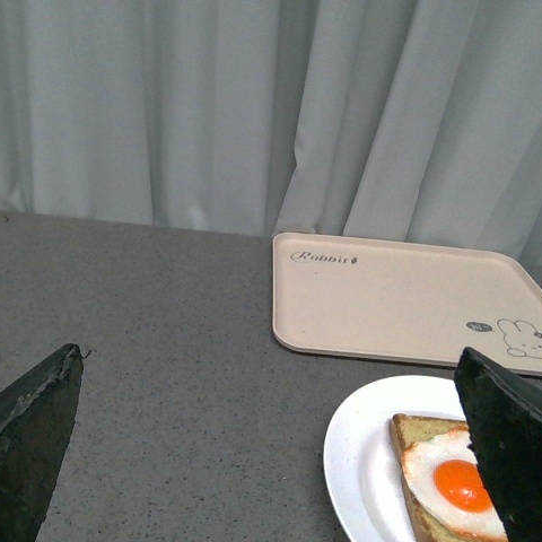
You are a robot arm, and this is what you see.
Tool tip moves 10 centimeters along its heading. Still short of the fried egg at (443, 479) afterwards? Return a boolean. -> true
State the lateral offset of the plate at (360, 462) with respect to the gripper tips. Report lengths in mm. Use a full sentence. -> Measured sideways from the fingers, the position of the plate at (360, 462) is 105 millimeters to the right.
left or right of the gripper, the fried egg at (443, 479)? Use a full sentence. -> To line up with the fried egg at (443, 479), the gripper must shift right.
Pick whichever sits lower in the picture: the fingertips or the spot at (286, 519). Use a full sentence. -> In the picture, the spot at (286, 519) appears lower than the fingertips.
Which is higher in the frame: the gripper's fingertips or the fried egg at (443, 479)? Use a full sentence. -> The gripper's fingertips are higher in the frame.
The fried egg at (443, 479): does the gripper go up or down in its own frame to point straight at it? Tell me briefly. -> You'd move down.
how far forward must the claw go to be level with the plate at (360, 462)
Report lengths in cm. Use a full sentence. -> The plate at (360, 462) lies ahead of the gripper tips, along the gripper axis, by 16.9 centimeters.
